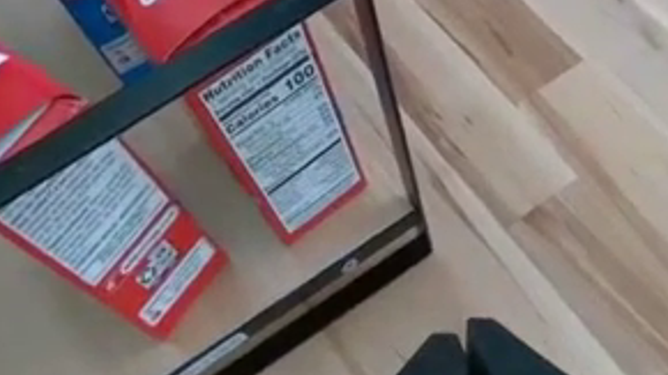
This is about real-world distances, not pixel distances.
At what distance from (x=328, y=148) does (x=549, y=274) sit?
0.405 ft

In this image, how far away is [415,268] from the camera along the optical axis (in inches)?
13.36

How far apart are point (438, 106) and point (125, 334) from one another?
0.603ft

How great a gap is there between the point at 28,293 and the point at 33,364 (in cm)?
3.3

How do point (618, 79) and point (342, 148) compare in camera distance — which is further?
point (618, 79)

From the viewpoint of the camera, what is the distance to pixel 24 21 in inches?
15.80

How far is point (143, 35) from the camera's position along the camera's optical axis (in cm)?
20.8

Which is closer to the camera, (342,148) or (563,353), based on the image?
(342,148)

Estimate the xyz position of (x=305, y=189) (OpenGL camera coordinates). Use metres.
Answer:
(-0.010, -0.001, -0.281)

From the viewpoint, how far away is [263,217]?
1.028ft

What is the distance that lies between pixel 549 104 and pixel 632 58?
1.92 inches

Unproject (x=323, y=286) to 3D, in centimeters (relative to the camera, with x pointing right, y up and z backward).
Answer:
(-0.4, -4.1, -31.0)

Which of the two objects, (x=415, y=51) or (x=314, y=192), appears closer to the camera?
(x=314, y=192)

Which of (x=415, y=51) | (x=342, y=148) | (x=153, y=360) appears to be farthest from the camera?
(x=415, y=51)

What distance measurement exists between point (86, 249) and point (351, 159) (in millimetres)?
101

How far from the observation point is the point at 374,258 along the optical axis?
31.6cm

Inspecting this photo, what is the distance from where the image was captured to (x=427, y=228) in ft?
1.06

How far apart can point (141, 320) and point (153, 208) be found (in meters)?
0.05

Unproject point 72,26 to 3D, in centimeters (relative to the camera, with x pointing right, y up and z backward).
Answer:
(-13.1, 8.1, -39.3)

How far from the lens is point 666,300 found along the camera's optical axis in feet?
1.01

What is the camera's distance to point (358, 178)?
0.30 metres

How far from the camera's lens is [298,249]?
11.95 inches

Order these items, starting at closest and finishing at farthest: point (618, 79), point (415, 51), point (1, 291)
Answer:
point (1, 291)
point (618, 79)
point (415, 51)
